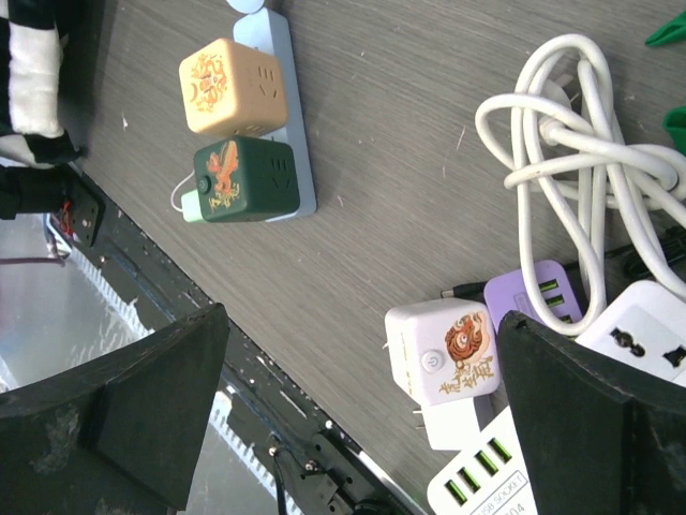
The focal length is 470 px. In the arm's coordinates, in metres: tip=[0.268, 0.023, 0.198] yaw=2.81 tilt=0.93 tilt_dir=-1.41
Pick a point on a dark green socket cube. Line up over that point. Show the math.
Dark green socket cube: at (243, 166)
Where the gripper would land: (500, 272)
Offset right in the picture: about -0.171 m
Offset up in the picture: about 0.069 m
Picture right, in the arm's axes = (cos(yaw), sin(yaw)) = (cos(2.81), sin(2.81)) = (-0.946, 0.326)
Picture up, in the arm's axes = (-sin(yaw), cos(yaw)) = (-0.326, -0.946)
Move = offset right * picture right + offset up * picture up = -0.171 * (-0.946, 0.326) + 0.069 * (-0.326, -0.946) = (0.139, -0.121) m
New position = tip + move = (0.268, 0.023) + (0.139, -0.121) = (0.407, -0.098) m
Length of the move = sqrt(0.139^2 + (-0.121)^2) = 0.184 m
Lined up before the move (within 0.02 m)? 0.184 >= 0.02, so no
